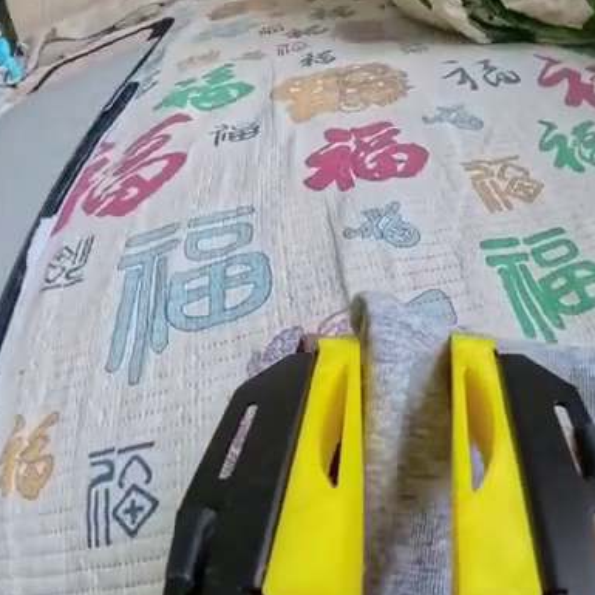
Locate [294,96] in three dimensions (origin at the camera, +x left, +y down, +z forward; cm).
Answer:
(1.6, -34.3, 72.2)

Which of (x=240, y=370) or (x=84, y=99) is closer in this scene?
(x=240, y=370)

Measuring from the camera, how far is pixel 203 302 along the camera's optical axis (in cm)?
44.1

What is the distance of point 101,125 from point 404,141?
1.913ft

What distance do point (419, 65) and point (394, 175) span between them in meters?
0.371

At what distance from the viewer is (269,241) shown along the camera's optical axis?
1.570ft

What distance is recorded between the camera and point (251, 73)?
0.831 m

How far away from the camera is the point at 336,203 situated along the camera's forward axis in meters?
0.505

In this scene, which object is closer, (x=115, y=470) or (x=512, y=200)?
(x=115, y=470)

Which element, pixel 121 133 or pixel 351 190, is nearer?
pixel 351 190

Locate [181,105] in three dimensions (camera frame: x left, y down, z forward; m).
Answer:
(0.224, -0.353, 0.779)

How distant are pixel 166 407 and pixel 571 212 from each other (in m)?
0.474

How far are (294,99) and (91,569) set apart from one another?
27.66 inches

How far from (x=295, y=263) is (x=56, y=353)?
27.3 centimetres

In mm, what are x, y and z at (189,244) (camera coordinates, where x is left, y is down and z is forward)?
(124, -61, 503)

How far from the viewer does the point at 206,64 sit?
92.3cm

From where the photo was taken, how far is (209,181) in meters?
0.583

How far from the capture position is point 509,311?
14.43 inches

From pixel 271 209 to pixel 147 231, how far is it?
158mm

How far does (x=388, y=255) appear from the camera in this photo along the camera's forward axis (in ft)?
1.429

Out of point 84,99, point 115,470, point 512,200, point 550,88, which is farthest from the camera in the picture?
point 84,99

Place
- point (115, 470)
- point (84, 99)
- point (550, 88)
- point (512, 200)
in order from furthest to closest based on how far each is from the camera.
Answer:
point (84, 99)
point (550, 88)
point (512, 200)
point (115, 470)

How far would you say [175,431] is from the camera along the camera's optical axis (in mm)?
355
